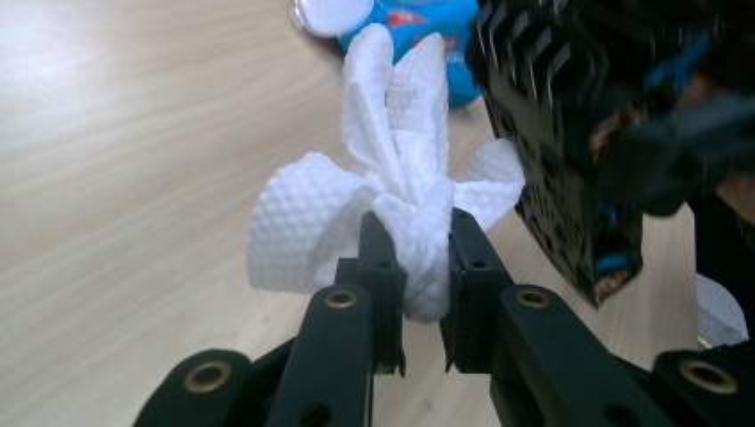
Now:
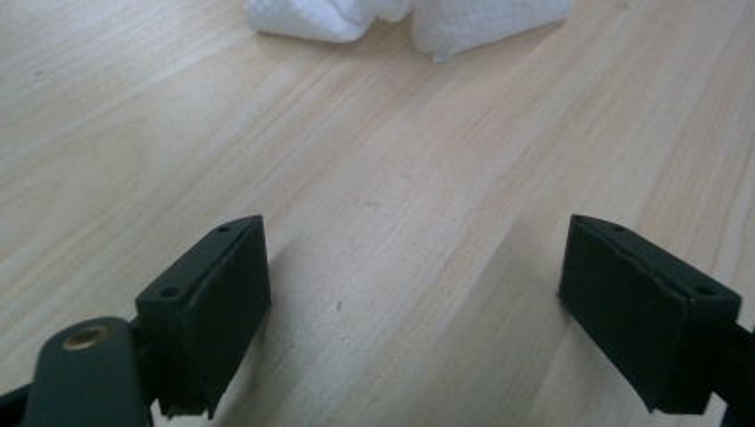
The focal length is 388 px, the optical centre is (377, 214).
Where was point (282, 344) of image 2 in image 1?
out of view
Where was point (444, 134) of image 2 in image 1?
out of view
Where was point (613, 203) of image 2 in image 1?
out of view
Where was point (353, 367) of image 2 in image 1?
out of view
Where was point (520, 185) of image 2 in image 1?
out of view
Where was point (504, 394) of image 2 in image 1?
out of view
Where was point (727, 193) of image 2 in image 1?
out of view
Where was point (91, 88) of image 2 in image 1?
out of view
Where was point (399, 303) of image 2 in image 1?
out of view
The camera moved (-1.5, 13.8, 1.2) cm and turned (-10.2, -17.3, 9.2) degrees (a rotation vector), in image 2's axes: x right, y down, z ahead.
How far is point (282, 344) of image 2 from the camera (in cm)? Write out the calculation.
Match in image 1: out of view, so can't triangulate
Depth ≈ 9.9 cm
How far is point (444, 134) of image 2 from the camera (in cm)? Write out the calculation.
Match in image 1: out of view, so can't triangulate
Depth ≈ 13.2 cm
